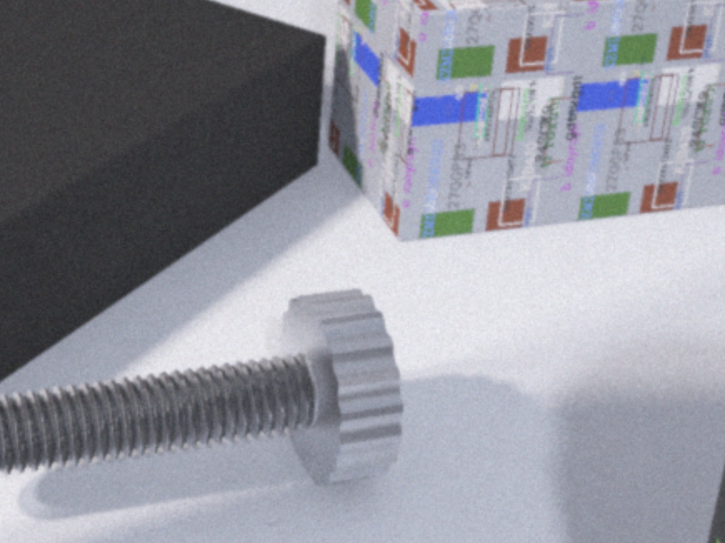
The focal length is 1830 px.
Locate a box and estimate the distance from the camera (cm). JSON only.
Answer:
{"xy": [545, 72], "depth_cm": 56.3}

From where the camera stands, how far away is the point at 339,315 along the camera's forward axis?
1.470 feet

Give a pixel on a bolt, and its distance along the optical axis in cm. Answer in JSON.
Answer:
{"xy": [295, 392], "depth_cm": 44.9}

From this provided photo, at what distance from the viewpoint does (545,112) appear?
57.0cm

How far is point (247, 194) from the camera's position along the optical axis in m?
0.580

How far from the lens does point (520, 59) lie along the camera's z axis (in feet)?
1.827

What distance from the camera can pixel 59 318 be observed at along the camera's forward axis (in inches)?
20.00

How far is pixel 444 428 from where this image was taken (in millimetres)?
490

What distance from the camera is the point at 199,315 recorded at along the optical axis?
53.1cm

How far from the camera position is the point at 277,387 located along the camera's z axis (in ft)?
1.467
